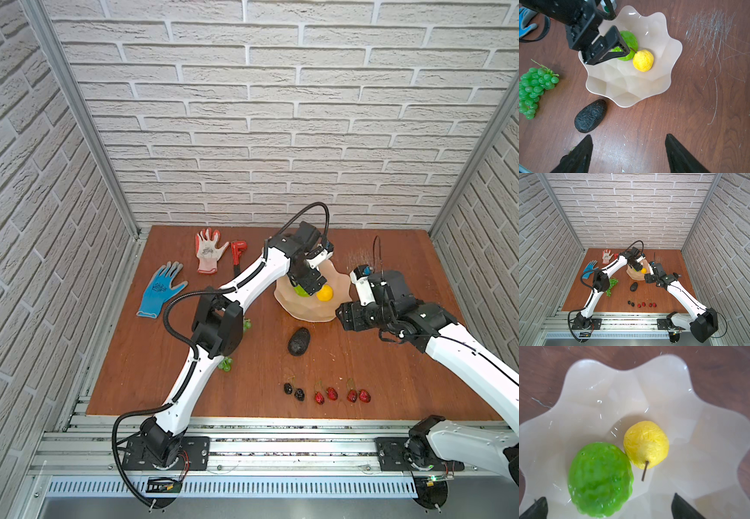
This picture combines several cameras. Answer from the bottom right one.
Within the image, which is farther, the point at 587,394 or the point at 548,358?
the point at 548,358

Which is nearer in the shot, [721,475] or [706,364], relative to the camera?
[721,475]

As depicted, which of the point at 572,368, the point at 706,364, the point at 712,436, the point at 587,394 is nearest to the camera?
the point at 572,368

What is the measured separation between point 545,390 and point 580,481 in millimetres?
144

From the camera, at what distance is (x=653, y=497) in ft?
0.61

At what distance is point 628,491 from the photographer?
0.14m

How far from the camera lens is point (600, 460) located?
0.12 metres

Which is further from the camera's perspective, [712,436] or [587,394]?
[712,436]

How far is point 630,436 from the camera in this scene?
5.76 inches

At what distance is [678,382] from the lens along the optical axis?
148 mm

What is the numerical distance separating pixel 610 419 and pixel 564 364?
4.33 inches

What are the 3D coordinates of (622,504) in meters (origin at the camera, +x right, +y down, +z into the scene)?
(-0.014, 0.066, 0.129)

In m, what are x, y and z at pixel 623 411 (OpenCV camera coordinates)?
(-0.017, -0.027, 0.170)

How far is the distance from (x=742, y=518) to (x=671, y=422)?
4.34 inches

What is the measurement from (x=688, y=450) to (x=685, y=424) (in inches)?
1.27

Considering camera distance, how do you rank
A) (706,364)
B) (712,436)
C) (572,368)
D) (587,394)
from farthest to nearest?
(706,364), (712,436), (587,394), (572,368)

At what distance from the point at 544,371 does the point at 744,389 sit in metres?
0.31

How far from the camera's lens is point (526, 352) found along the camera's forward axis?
0.551 feet

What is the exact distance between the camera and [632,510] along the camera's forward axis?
7.15 inches

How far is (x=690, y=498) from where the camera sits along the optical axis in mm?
179

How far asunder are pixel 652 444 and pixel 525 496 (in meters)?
0.14

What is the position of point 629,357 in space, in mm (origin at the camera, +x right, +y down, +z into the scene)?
(-10, -109, 198)

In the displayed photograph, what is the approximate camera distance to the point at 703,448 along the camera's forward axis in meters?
0.17
